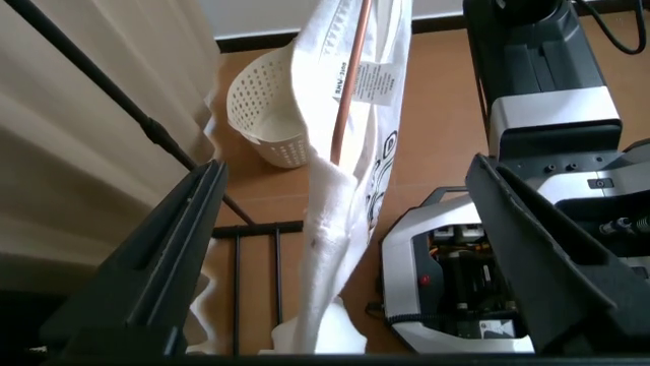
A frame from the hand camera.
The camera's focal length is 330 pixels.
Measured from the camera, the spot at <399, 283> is 98.2 cm away.
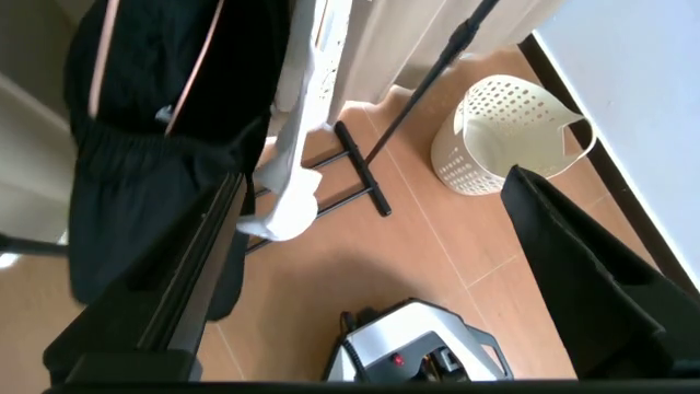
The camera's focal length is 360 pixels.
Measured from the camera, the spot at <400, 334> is 99.2 cm away.
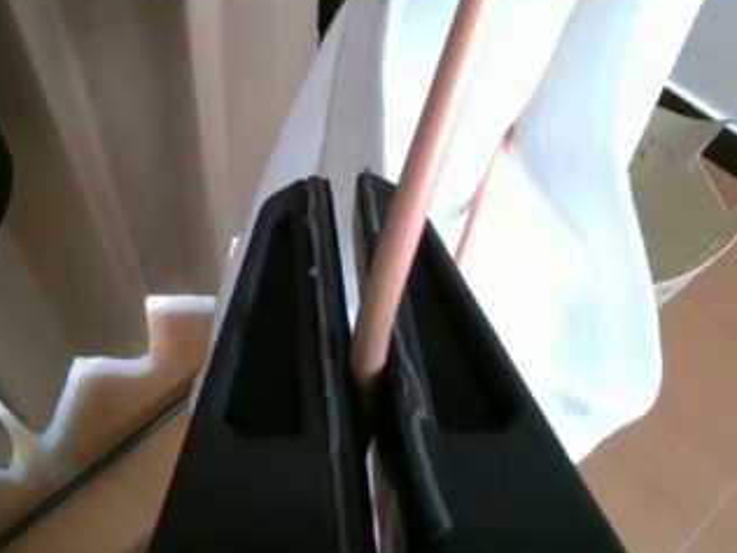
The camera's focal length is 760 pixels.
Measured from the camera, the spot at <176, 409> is 121.6 cm away.
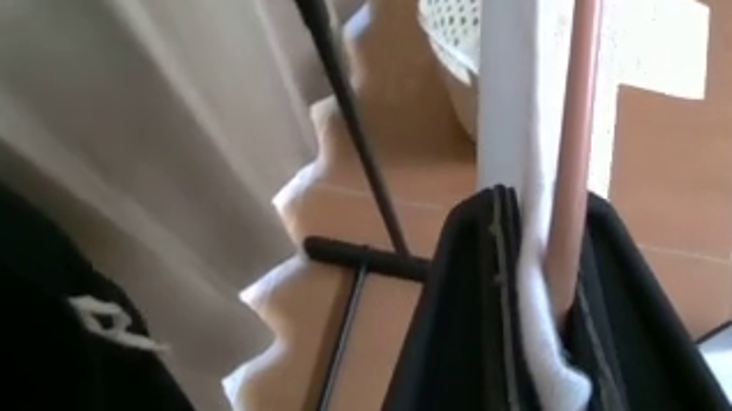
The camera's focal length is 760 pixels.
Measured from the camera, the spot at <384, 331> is 135.9 cm away.
